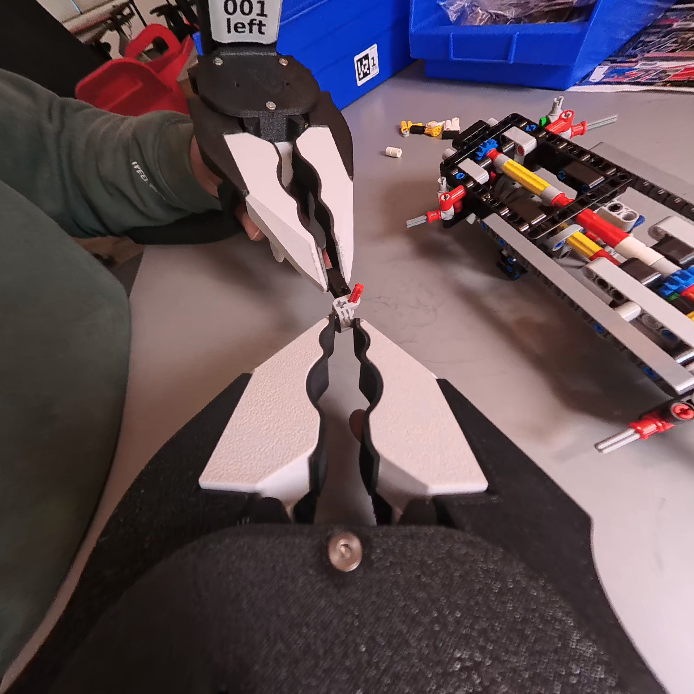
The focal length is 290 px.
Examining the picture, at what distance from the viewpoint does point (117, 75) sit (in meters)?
0.601

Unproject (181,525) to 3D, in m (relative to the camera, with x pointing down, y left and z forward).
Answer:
(0.035, 0.032, 0.056)

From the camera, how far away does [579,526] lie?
121mm

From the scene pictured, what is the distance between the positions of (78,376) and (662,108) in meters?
0.512

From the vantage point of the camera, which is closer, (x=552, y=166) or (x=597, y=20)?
(x=552, y=166)

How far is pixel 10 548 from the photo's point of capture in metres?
0.150

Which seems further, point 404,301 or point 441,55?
point 441,55

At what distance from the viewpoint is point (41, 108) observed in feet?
0.967

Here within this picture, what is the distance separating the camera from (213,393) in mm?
206

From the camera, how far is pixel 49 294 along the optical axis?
0.710 feet

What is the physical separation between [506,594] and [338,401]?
0.138m

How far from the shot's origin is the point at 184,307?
0.264 meters

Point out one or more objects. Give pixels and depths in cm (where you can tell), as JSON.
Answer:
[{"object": "long lego chassis", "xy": [586, 232]}, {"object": "light grey connector", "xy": [343, 306], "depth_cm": 15.0}]

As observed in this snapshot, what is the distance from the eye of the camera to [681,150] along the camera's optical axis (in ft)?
0.718

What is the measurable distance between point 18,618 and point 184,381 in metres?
0.139

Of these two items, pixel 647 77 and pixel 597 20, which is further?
pixel 647 77

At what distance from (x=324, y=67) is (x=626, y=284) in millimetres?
417

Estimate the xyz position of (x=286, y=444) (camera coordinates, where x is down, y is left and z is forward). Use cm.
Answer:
(2.4, 1.5, 7.2)
